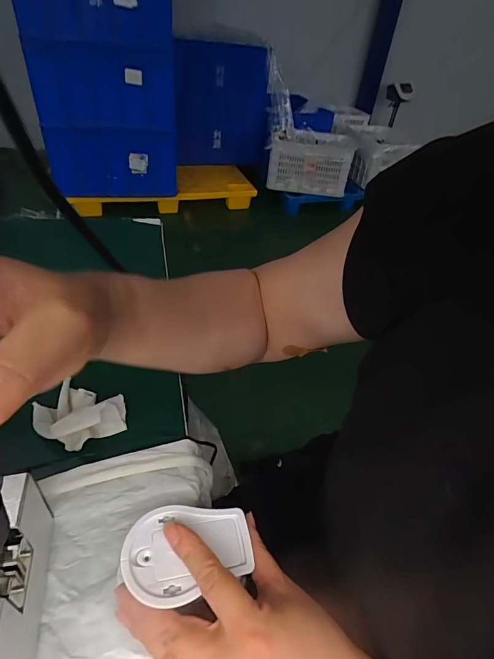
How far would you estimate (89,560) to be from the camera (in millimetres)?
299

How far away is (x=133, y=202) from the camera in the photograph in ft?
6.918

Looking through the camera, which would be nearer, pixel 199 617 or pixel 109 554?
pixel 199 617

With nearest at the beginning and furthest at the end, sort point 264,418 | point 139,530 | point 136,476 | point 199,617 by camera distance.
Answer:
point 199,617 → point 139,530 → point 136,476 → point 264,418

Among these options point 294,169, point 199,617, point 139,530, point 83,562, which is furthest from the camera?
point 294,169

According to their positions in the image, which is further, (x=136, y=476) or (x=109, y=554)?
(x=136, y=476)

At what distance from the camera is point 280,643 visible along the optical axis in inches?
8.77

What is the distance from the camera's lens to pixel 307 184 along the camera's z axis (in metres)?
2.348

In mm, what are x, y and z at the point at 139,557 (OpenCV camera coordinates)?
(-73, 155, 259)

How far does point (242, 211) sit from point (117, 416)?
2.123m

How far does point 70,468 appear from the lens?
13.72 inches

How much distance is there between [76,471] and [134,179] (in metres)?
1.987

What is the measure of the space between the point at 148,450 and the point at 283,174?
224.3 centimetres

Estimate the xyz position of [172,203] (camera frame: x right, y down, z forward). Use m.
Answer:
(-0.423, -0.718, 2.174)

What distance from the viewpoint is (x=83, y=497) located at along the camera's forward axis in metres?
0.334

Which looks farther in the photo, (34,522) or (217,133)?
(217,133)

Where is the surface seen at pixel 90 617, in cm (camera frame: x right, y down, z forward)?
(-11.2, 20.5, 27.0)

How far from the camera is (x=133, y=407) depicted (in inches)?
16.18

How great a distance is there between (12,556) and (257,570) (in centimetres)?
16.1

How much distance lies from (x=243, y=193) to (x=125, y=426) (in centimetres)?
216.5

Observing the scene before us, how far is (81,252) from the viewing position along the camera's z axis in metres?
0.762

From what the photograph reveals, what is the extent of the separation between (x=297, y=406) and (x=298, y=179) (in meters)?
1.606

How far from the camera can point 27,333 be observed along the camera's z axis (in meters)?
0.145
